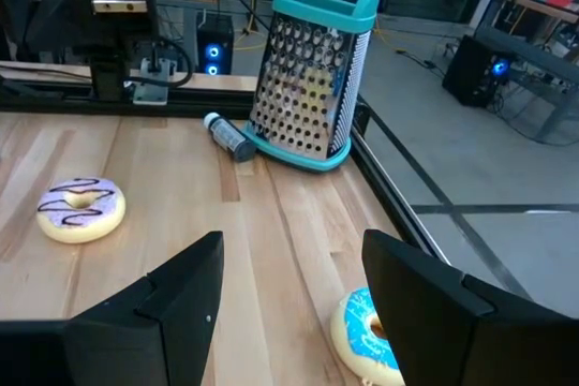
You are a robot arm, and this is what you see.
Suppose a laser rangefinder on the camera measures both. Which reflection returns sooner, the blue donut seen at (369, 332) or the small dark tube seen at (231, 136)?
the blue donut
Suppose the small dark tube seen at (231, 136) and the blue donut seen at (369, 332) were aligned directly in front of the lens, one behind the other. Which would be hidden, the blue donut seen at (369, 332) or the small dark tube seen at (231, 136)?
the small dark tube
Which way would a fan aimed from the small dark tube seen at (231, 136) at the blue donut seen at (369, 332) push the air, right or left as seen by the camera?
right
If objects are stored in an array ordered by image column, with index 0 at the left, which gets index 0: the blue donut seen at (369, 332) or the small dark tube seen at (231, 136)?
the small dark tube
